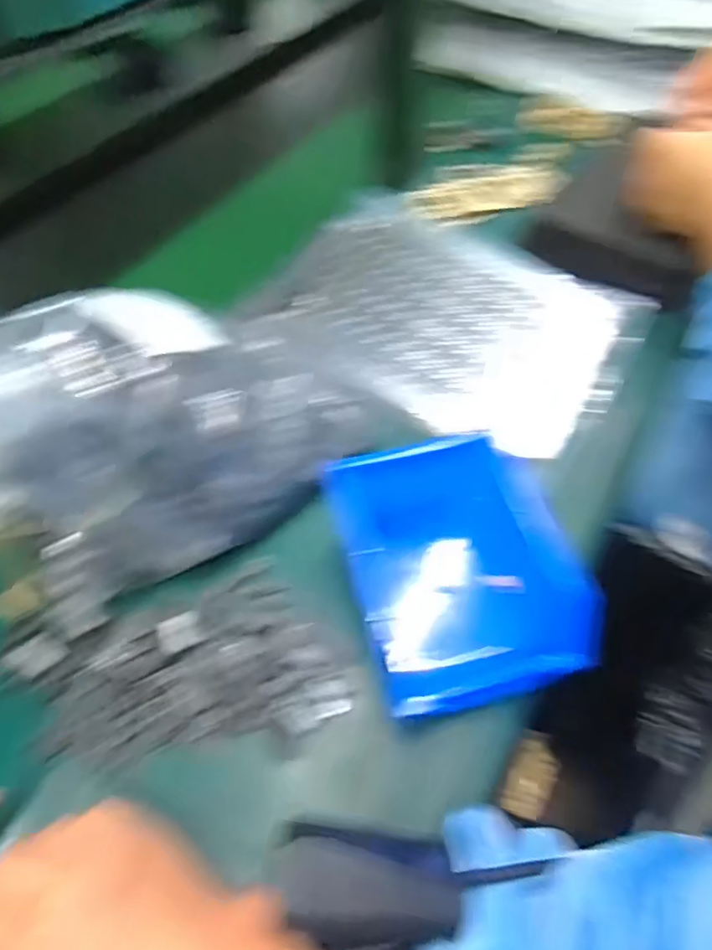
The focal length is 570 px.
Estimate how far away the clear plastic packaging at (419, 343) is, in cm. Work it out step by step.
Endpoints: (274, 274), (608, 408)
True span: about 30.1 cm
Apparent span = sqrt((608 - 274)^2 + (408 - 274)^2) = 360 px
Depth = focal length * true span / apparent span = 570 * 30.1 / 360 = 47.7 cm
